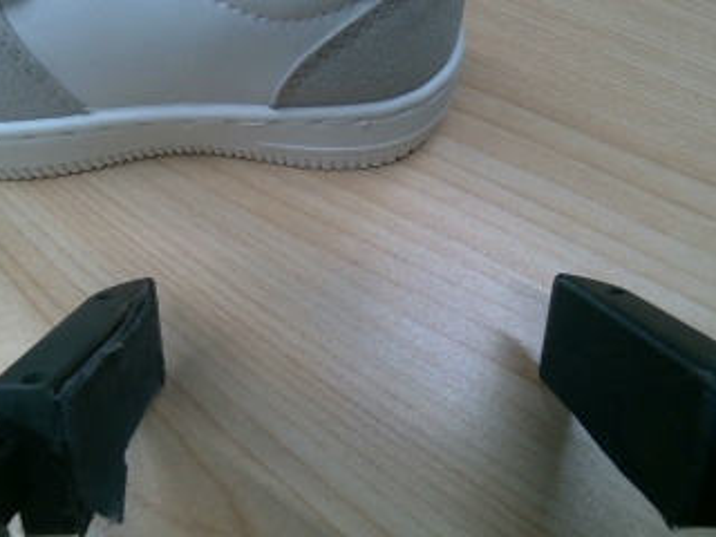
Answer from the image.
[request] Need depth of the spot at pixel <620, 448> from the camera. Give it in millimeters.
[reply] About 76 mm
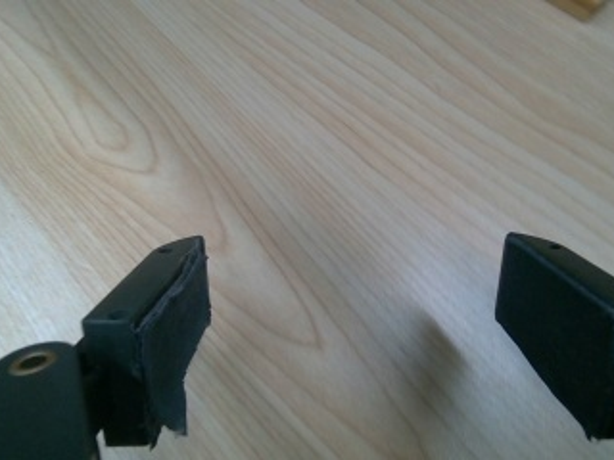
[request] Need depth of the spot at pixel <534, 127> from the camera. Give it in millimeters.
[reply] About 154 mm
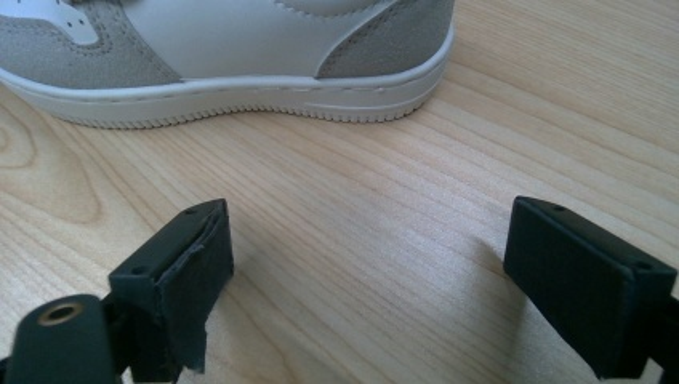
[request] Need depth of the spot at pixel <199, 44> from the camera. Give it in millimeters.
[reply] About 99 mm
